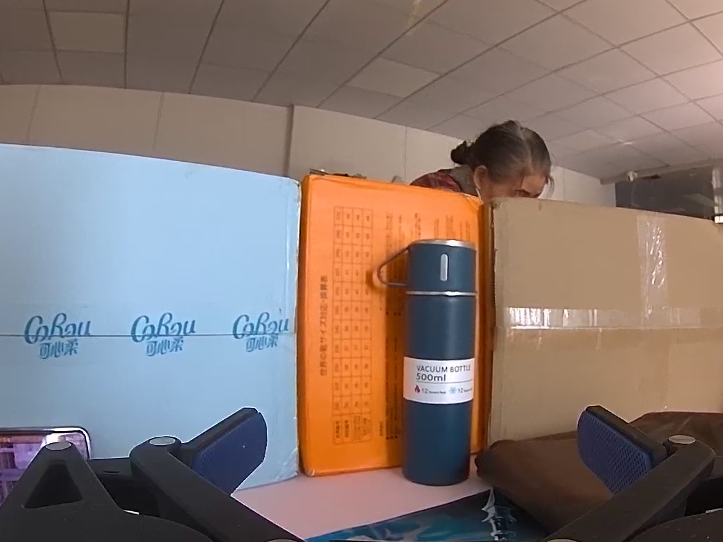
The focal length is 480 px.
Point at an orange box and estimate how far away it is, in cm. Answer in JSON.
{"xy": [356, 225], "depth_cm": 46.2}
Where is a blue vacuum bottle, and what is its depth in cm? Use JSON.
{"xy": [441, 268], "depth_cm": 42.3}
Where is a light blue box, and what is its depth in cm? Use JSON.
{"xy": [120, 297], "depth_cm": 31.3}
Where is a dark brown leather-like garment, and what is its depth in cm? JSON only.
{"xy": [542, 474], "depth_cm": 34.2}
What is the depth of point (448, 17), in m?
2.669
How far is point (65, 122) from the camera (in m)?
2.949
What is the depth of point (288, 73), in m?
3.420
